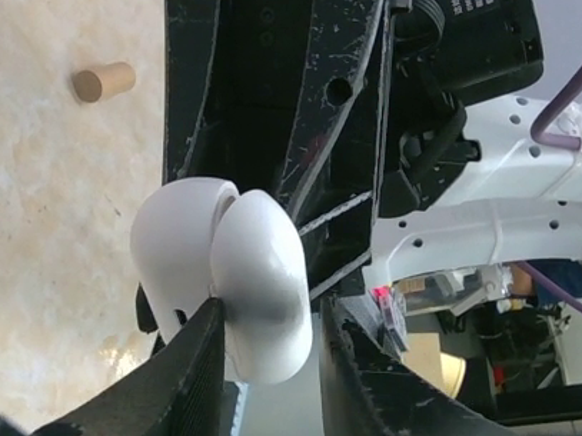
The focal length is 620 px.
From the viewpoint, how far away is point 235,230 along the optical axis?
0.14 meters

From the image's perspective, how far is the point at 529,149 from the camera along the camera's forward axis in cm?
36.3

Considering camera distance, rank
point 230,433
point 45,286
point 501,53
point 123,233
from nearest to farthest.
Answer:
point 501,53 < point 45,286 < point 123,233 < point 230,433

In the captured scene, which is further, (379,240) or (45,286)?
(379,240)

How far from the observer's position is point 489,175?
0.36 metres

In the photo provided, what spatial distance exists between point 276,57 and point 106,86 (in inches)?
11.34

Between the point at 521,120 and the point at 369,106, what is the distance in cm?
19.1

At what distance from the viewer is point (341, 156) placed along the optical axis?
216 millimetres

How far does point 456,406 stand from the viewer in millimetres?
85

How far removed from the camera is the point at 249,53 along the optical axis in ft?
0.70

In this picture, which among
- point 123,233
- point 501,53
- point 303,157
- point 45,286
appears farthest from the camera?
point 123,233

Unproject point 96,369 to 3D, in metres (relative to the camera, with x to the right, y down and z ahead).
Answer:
(-0.133, 0.103, 0.414)

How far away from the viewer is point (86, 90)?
1.515 ft

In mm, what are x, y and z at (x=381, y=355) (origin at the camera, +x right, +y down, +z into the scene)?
(16, 24, 107)

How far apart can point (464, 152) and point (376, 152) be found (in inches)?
5.99

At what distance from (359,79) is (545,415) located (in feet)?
14.44

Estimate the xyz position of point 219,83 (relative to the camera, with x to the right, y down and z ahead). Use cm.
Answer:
(-2.4, -4.5, 20.7)

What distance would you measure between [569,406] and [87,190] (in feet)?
13.89

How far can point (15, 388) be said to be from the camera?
0.35m

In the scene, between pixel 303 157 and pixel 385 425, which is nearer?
pixel 385 425

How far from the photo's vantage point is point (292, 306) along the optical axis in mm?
148

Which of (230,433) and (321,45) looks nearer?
(321,45)

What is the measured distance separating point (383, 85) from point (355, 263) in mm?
63
